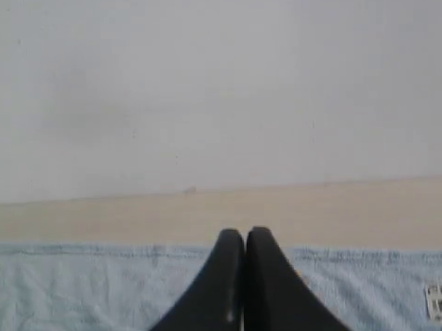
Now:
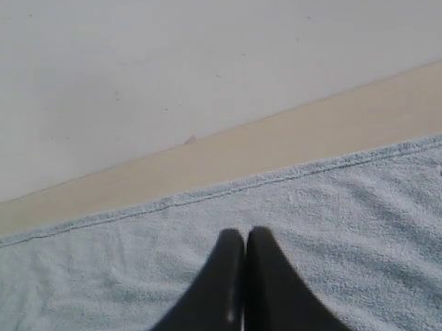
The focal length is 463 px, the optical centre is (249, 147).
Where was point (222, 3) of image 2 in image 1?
[255, 78]
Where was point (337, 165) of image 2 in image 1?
[328, 256]
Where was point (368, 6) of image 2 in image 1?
[385, 113]
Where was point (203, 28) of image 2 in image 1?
[231, 94]
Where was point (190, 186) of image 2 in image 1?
[184, 239]
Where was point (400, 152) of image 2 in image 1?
[389, 259]
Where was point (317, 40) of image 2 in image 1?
[332, 131]
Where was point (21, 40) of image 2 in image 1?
[62, 63]
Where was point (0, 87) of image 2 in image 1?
[27, 99]
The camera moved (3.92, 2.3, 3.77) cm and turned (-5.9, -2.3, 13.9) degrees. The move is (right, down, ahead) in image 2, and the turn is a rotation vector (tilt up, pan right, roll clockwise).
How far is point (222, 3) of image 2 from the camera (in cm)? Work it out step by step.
Match in image 1: (255, 78)
Lens distortion: small
With the camera's turn undone = (255, 78) rotated by (5.9, 2.3, -13.9) degrees = (251, 27)
Parallax in x = 251 − 222 = 29 px
Pixels from centre = 251 − 249 = 2 px
Depth = (focal length × move right − pixels from centre × move ahead) / parallax = (463 × 3.92 − 2 × 3.77) / 29 = (1814.96 − 7.54) / 29 = 1807.42 / 29 = 62.3 cm
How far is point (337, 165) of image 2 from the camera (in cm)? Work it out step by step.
Match in image 1: (328, 256)
Lens distortion: small
With the camera's turn undone = (328, 256) rotated by (5.9, 2.3, -13.9) degrees = (364, 184)
Parallax in x = 364 − 337 = 27 px
Pixels from centre = 364 − 249 = 115 px
Depth = (focal length × move right − pixels from centre × move ahead) / parallax = (463 × 3.92 − 115 × 3.77) / 27 = (1814.96 − 433.55) / 27 = 1381.41 / 27 = 51.2 cm
